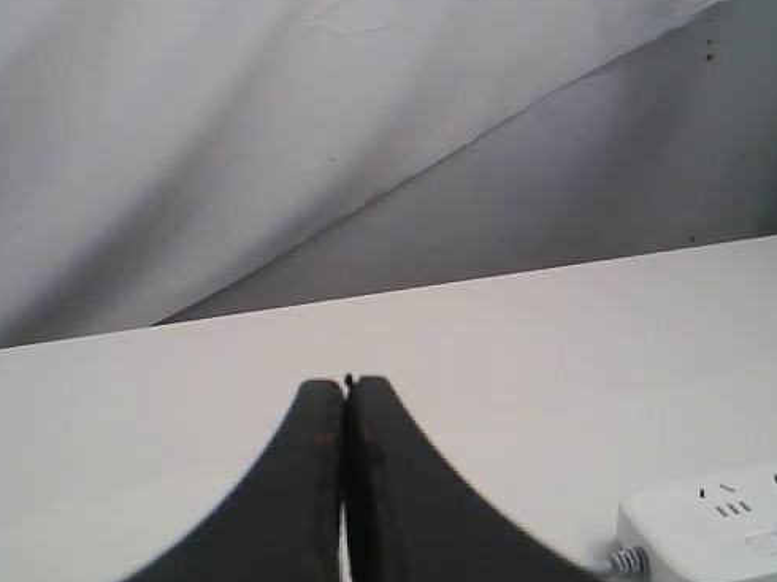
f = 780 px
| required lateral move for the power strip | right |
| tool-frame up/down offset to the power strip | 174 millimeters down |
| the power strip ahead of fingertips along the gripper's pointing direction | 186 millimeters |
